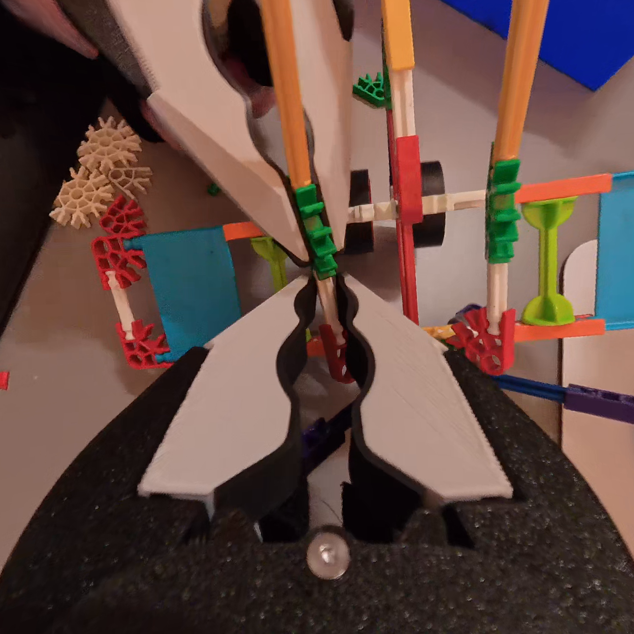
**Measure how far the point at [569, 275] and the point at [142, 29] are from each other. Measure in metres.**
~0.242 m

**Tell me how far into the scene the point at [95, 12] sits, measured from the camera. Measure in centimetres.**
~10.3 cm

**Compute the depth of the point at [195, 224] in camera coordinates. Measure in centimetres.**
~23.0 cm

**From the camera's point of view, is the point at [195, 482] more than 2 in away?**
yes

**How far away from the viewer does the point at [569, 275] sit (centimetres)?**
~22.4 cm

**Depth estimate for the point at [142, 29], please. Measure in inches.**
~4.1 in

